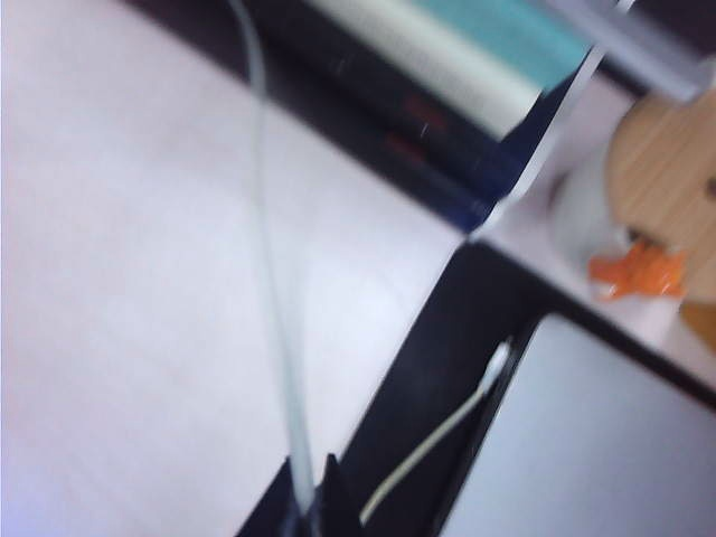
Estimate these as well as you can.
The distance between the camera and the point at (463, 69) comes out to 232 millimetres.
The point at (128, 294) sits 255 millimetres from the camera.
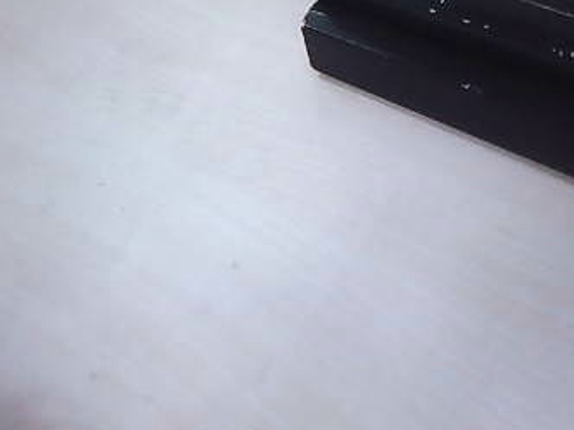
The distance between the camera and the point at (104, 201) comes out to 317 millimetres.
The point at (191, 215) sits 301 millimetres from the camera.
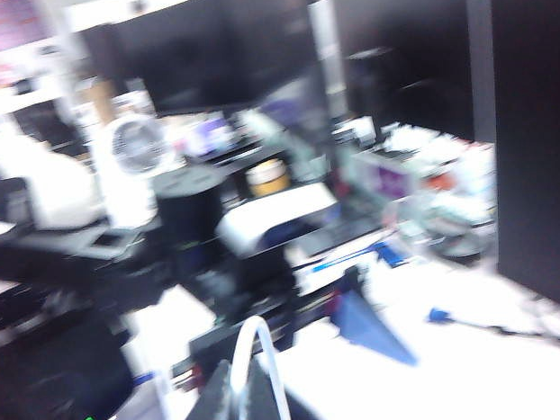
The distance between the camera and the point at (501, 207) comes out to 426 millimetres.
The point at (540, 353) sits 575 millimetres from the camera.
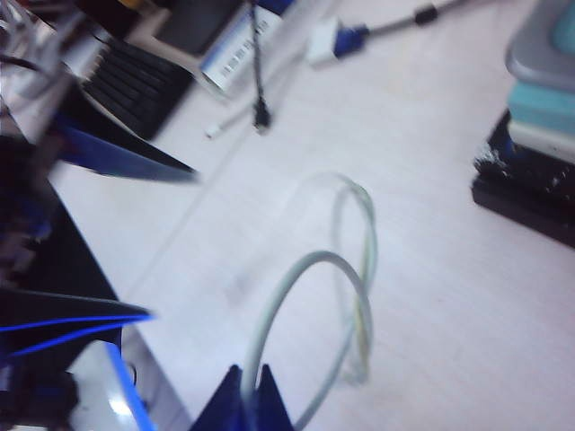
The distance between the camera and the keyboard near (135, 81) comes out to 751 millimetres.
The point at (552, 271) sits 291 millimetres from the camera.
